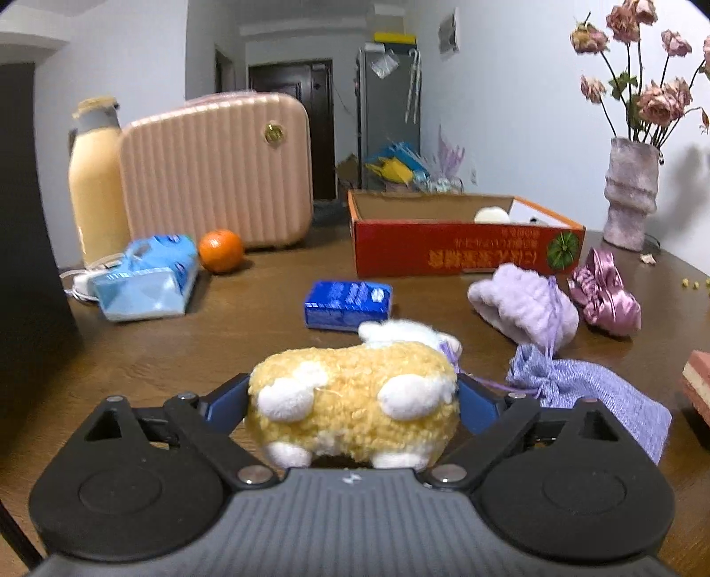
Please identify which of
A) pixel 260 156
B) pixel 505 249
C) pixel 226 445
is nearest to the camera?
pixel 226 445

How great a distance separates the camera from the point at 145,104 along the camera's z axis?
6.408 feet

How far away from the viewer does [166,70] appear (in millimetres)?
1861

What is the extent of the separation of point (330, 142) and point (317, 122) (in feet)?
1.152

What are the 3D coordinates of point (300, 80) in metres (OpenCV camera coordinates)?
(-0.735, -2.992, 3.853)

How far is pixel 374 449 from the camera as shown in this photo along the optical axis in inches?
4.61

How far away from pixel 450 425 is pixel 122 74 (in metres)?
3.185

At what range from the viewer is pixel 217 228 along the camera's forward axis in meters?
0.460

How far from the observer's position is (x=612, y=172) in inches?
20.27

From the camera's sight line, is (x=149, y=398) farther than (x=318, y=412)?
Yes

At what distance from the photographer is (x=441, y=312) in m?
0.320

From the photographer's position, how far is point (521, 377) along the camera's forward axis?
17.1cm

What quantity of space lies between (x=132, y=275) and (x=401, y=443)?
0.310 meters

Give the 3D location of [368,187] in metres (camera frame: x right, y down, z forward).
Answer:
(0.139, -0.995, 2.938)

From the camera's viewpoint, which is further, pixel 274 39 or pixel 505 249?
pixel 274 39

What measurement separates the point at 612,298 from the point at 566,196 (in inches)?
39.63

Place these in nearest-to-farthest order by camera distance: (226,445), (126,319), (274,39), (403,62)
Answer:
(226,445) < (126,319) < (403,62) < (274,39)

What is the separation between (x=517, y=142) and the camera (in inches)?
50.74

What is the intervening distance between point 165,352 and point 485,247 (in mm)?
367

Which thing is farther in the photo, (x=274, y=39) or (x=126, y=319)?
(x=274, y=39)

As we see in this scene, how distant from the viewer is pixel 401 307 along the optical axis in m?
0.329

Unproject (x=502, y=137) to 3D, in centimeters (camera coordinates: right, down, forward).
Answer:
(74.6, -79.8, 141.0)

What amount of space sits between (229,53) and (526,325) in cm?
420.8
